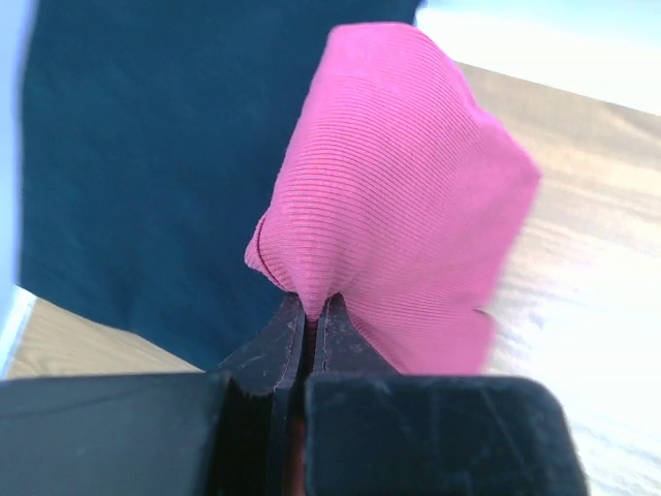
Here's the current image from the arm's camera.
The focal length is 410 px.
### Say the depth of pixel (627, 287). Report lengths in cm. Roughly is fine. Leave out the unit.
23

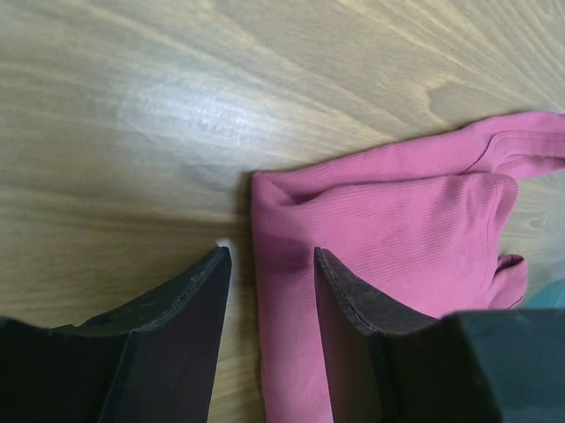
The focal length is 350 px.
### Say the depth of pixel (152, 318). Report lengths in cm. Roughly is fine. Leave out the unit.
7

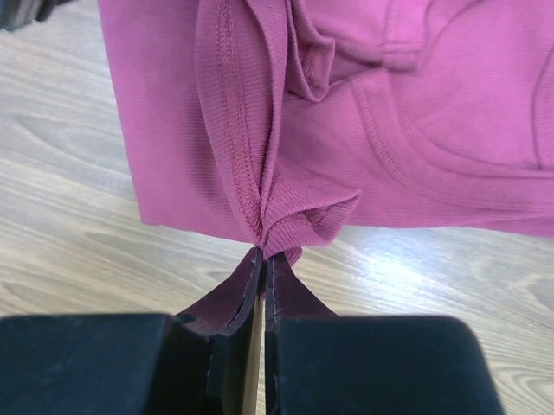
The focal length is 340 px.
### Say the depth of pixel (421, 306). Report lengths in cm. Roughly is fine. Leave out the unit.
24

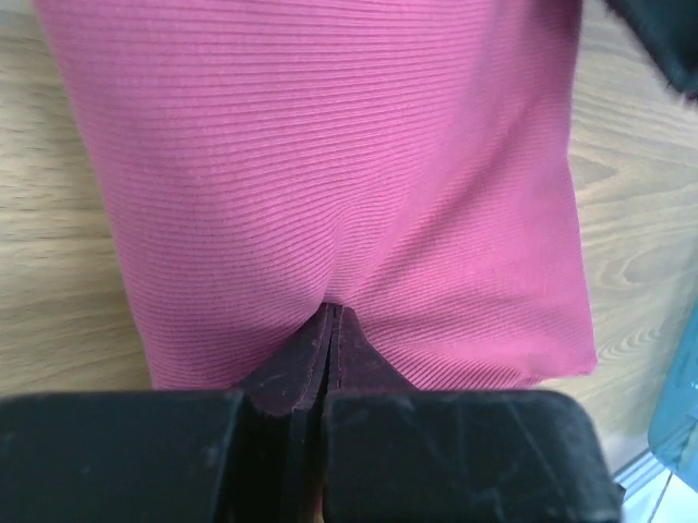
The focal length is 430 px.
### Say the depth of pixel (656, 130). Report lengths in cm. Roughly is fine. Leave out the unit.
25

